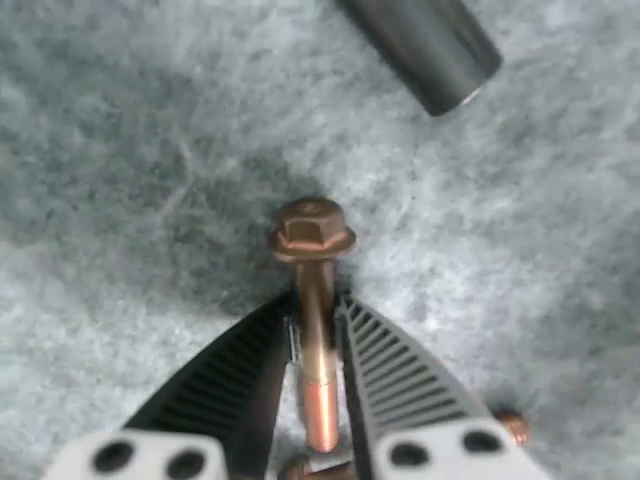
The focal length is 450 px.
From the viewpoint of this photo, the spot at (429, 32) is 3.3 in away.
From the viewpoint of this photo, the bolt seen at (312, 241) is 4.1 in away.
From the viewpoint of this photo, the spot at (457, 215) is 4.3 in away.
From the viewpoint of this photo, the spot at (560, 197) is 4.2 in away.
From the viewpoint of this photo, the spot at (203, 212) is 4.2 in away.
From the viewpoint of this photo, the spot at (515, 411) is 5.1 in away.
